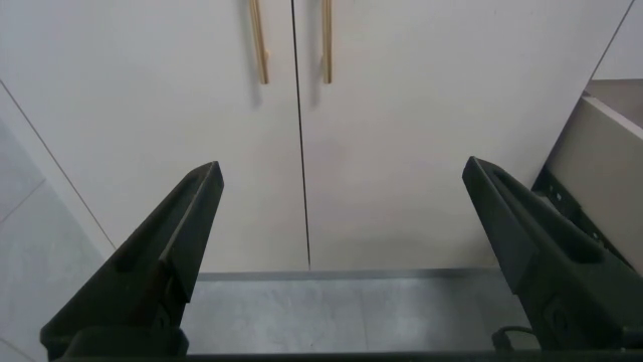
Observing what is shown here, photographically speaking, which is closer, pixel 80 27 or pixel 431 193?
pixel 80 27

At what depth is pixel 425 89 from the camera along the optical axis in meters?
0.406

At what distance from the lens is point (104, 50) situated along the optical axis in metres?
0.363

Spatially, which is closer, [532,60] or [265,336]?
[532,60]

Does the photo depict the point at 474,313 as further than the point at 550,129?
Yes

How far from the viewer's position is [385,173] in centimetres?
49.3

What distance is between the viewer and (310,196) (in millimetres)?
518

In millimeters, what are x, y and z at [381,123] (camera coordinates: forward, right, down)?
(435, 81, -81)

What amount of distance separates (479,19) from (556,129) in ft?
0.699

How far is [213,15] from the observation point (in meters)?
0.342

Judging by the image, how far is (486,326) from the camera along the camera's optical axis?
26.76 inches

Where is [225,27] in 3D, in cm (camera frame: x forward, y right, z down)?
(35.0, -10.2, -16.8)

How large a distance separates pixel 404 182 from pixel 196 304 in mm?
534

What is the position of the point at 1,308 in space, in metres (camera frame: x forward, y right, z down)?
(0.441, -0.434, 0.170)

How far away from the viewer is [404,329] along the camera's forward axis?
0.675 meters

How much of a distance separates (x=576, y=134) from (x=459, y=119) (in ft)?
0.639

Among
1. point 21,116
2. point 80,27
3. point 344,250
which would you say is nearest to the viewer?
point 80,27

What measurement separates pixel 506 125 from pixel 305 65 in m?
0.287

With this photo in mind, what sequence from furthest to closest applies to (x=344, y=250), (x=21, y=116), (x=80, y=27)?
(x=344, y=250) > (x=21, y=116) > (x=80, y=27)

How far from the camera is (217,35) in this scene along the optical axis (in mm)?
356

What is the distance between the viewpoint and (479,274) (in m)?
0.760

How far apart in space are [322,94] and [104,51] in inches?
9.86

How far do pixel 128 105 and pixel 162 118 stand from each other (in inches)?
1.65
